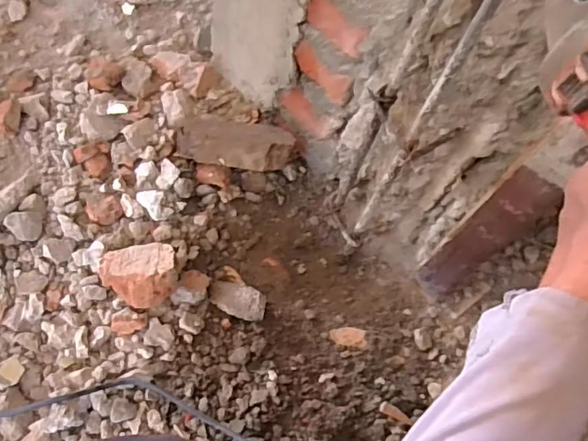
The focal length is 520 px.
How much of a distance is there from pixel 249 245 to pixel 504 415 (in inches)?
18.57

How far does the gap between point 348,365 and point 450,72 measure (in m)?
0.349

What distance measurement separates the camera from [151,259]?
613 mm

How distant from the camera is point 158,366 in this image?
1.937 feet

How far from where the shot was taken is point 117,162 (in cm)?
72.6

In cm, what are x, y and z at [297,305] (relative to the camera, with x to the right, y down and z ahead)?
(0.0, 11.6, 70.5)

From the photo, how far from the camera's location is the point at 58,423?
0.517 m

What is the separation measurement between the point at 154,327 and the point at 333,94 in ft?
1.154

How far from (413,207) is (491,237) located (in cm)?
9.7

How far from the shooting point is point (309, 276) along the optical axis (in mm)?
755

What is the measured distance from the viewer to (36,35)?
2.747 feet

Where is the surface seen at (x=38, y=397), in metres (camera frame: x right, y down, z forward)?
(-0.311, 0.215, 0.569)

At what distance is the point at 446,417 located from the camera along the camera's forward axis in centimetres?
30.0

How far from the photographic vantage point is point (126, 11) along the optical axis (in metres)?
0.898

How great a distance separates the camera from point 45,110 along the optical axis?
761mm

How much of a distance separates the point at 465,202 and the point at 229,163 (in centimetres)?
28.4

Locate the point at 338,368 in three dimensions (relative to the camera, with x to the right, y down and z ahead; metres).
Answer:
(0.049, 0.183, 0.649)

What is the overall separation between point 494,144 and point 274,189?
0.982 feet
